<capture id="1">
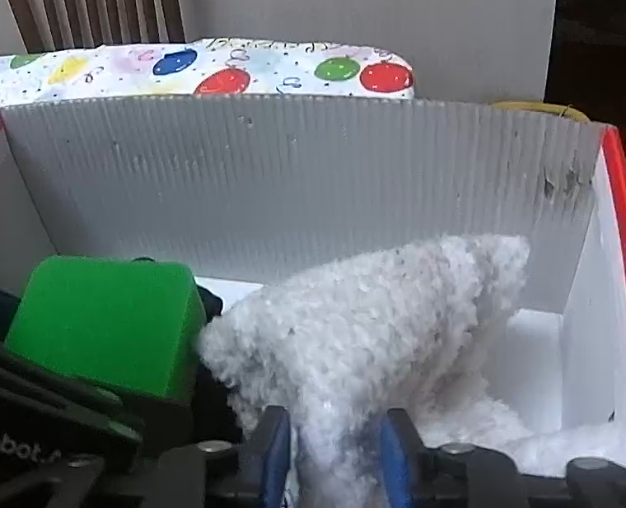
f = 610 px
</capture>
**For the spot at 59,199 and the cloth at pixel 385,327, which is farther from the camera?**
spot at 59,199

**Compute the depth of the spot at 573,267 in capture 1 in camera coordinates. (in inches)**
9.7

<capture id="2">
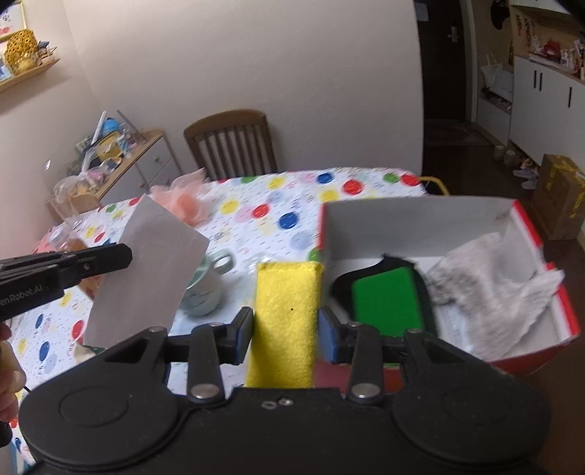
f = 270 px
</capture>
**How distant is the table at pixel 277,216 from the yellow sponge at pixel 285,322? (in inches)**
15.4

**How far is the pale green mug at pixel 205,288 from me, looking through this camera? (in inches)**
13.7

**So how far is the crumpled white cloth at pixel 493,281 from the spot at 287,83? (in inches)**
44.2

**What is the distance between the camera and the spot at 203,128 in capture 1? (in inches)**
9.8

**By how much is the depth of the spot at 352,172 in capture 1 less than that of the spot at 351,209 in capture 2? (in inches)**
3.6

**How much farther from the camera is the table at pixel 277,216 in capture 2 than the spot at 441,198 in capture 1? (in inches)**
10.6

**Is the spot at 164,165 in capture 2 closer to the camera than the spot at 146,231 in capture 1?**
No

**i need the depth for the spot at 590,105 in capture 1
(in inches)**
68.0

